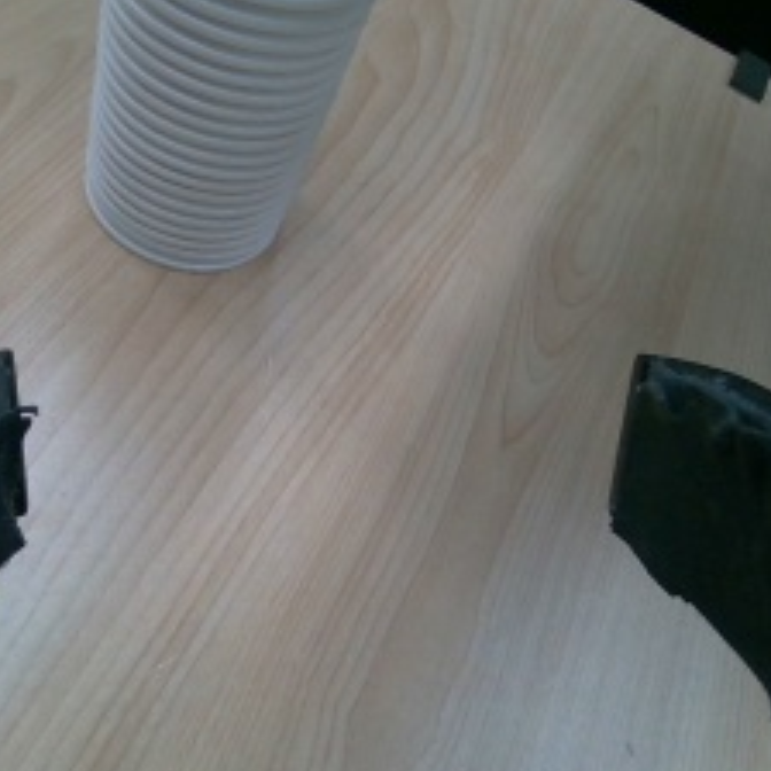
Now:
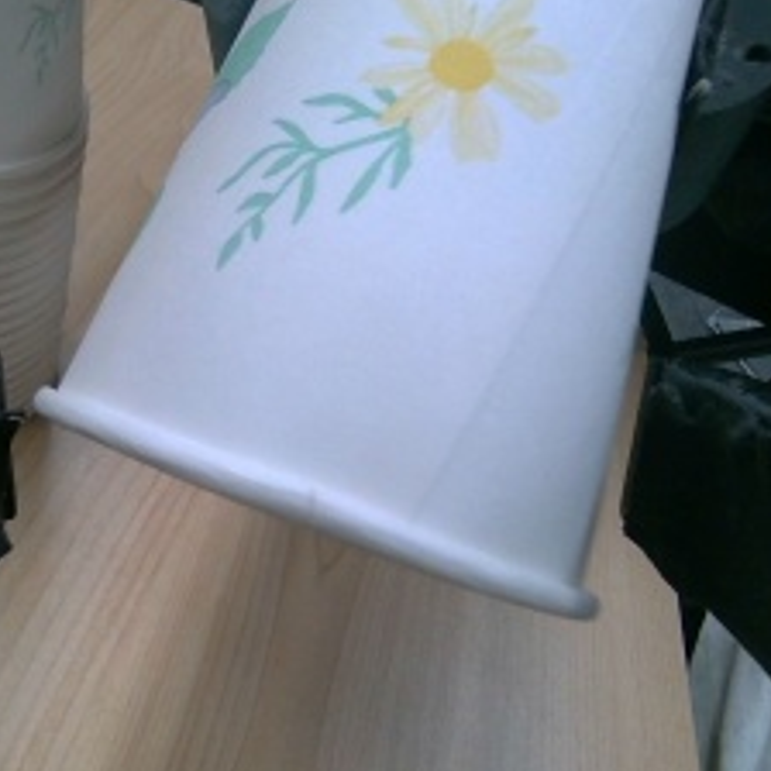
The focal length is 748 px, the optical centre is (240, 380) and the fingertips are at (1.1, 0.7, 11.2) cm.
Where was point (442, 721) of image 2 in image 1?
[599, 594]
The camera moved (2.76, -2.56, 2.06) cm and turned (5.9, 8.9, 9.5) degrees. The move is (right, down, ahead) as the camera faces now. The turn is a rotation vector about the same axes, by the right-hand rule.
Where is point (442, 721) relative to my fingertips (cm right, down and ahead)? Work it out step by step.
Same point in image 1: (599, 594)
Lens distortion: small
With the camera's turn undone = (599, 594) rotated by (-5.9, -8.9, -9.5) degrees = (509, 612)
Parallax in y = 612 - 721 = -109 px
Pixels from centre = 612 - 380 = 232 px
Depth = (focal length · move down - pixels from centre · move ahead) / parallax = (748 · (-2.56) - 232 · 2.06) / (-109) = (-1914.88 - 477.92) / (-109) = -2392.8 / (-109) = 22.0 cm
Right of the camera = (x - centre x) · depth / focal length = (442 - 240) · 22.0 / 748 = 5.9 cm
Down from the camera = (y - centre y) · depth / focal length = (721 - 380) · 22.0 / 748 = 10.0 cm
From the fingertips = (right, down, depth) - fingertips = (5.9, 10.0, 22.0) - (1.1, 0.7, 11.2) = (4.8, 9.3, 10.8) cm
Between the fingers? no
